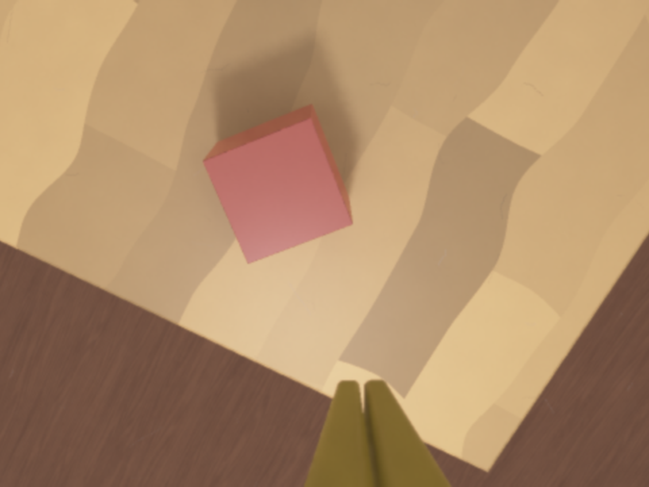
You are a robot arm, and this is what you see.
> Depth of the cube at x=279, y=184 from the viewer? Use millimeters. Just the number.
302
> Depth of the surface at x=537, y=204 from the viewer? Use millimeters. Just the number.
351
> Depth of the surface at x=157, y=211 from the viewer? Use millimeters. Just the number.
351
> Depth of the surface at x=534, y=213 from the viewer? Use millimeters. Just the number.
352
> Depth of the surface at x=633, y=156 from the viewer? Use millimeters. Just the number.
345
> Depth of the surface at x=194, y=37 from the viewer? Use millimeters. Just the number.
329
